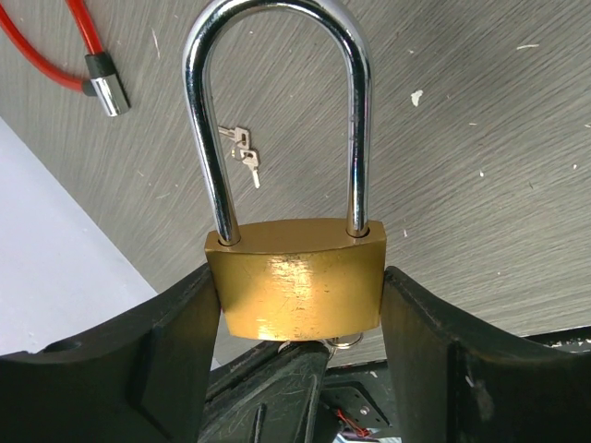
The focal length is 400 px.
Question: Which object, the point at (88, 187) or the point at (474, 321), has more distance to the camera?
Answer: point at (88, 187)

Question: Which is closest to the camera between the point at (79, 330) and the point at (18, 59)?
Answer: point at (18, 59)

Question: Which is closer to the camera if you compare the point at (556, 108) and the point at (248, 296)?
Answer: point at (248, 296)

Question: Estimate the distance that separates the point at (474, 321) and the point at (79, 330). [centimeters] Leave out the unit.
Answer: 75.0

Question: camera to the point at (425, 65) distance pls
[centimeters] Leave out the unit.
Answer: 23.2

